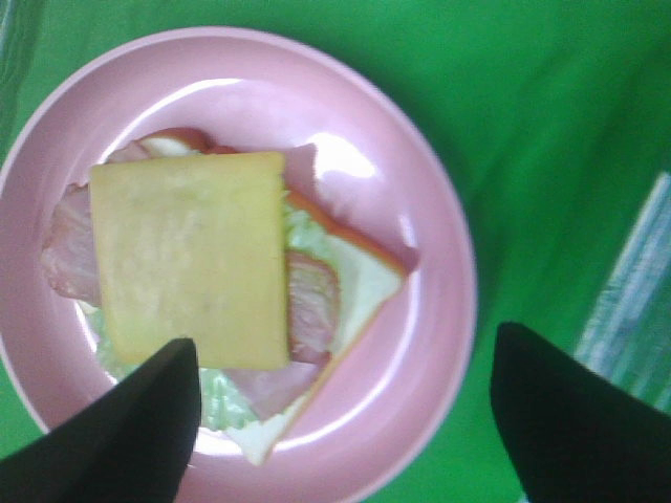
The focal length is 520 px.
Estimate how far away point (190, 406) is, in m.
0.112
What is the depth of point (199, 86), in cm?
22.1
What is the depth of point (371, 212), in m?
0.222
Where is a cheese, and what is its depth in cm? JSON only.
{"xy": [190, 231], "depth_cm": 20.4}
